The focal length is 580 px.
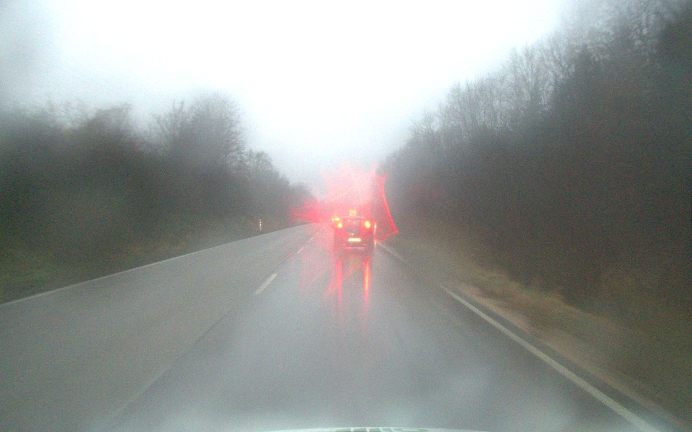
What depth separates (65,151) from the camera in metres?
21.8

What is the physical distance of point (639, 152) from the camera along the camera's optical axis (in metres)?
16.7

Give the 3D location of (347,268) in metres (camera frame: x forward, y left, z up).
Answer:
(23.37, 0.18, -2.13)

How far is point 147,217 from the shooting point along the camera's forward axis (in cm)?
3070

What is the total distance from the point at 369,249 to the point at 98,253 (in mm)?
10086

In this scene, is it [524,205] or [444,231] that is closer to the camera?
[524,205]

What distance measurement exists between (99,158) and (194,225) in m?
13.1

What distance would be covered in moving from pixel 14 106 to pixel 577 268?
19.4m

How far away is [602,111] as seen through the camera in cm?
3913

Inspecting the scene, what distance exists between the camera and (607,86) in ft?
130

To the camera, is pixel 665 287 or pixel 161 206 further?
pixel 161 206

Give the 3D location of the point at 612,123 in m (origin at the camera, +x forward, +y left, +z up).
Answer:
(37.24, -16.72, 5.43)

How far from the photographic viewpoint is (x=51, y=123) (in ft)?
71.5

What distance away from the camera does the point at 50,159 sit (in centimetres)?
2130

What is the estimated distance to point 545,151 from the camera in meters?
22.9

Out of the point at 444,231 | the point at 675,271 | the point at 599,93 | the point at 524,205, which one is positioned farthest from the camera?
the point at 599,93

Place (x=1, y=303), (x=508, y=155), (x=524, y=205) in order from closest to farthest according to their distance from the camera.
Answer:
1. (x=1, y=303)
2. (x=524, y=205)
3. (x=508, y=155)

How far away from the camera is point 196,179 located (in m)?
41.0

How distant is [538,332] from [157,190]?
31.0m

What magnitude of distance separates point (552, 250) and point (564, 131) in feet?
11.9

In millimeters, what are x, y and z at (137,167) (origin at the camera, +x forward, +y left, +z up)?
(27482, 10101, 2047)

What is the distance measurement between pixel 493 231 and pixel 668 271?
1343cm

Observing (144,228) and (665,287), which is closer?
(665,287)
